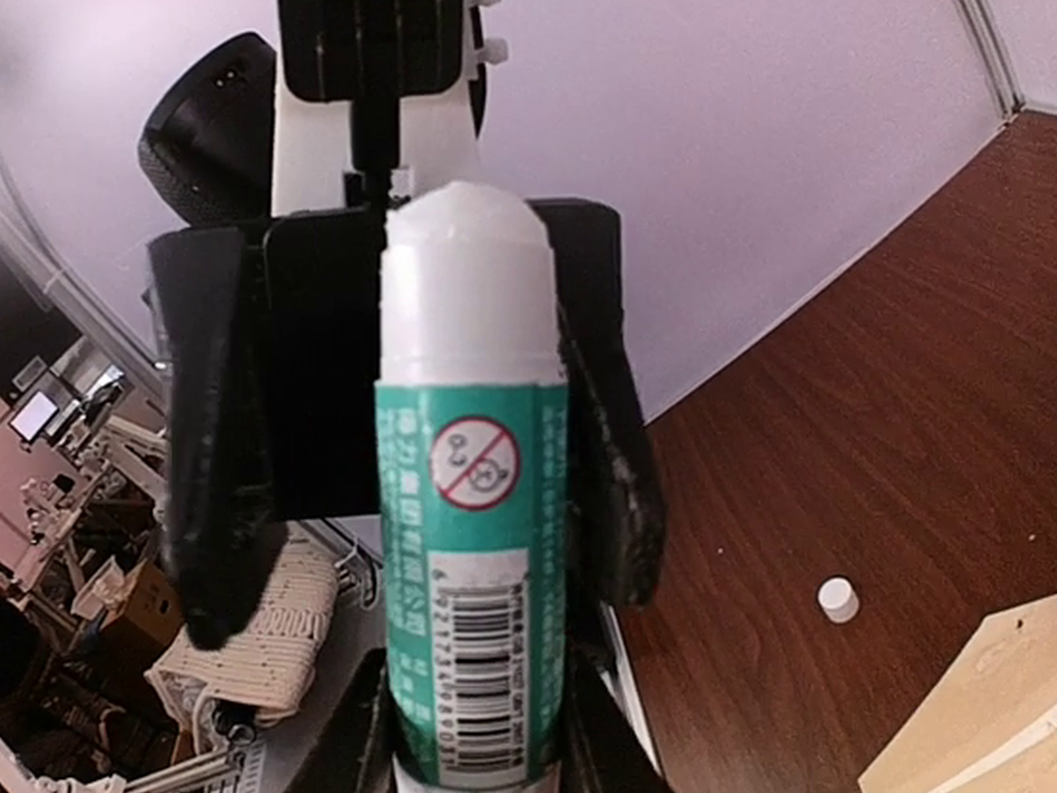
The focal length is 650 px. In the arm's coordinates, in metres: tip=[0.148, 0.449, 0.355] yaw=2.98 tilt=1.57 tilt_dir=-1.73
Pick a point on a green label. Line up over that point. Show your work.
Green label: at (469, 455)
Where the gripper would land: (474, 682)
Offset right in the image ≈ 0.029 m
Offset up in the image ≈ -0.004 m
Image right, in the arm's axes = (cos(yaw), sin(yaw)) = (cos(2.98), sin(2.98)) = (-0.987, 0.161)
Image up, in the arm's axes = (-sin(yaw), cos(yaw)) = (-0.161, -0.987)
Move = offset right · image right + offset up · image up = 0.029 · (-0.987, 0.161) + (-0.004) · (-0.161, -0.987) = (-0.028, 0.009) m
New position = tip + move = (0.148, 0.449) + (-0.028, 0.009) = (0.120, 0.458) m
Length of the move = √((-0.028)² + 0.009²) = 0.029 m
Lined up to begin with (within 0.02 m)? 0.029 ≥ 0.02, so no
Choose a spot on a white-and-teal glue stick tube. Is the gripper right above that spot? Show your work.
White-and-teal glue stick tube: at (474, 406)
Where the gripper would land: (474, 682)
Offset right in the image ≈ 0.033 m
Offset up in the image ≈ -0.002 m
Image right, in the arm's axes = (cos(yaw), sin(yaw)) = (cos(2.98), sin(2.98)) = (-0.987, 0.161)
Image up, in the arm's axes = (-sin(yaw), cos(yaw)) = (-0.161, -0.987)
Move = offset right · image right + offset up · image up = 0.033 · (-0.987, 0.161) + (-0.002) · (-0.161, -0.987) = (-0.032, 0.007) m
New position = tip + move = (0.148, 0.449) + (-0.032, 0.007) = (0.116, 0.456) m
Length of the move = √((-0.032)² + 0.007²) = 0.033 m
Lined up (within 0.02 m)? 0.033 ≥ 0.02, so no
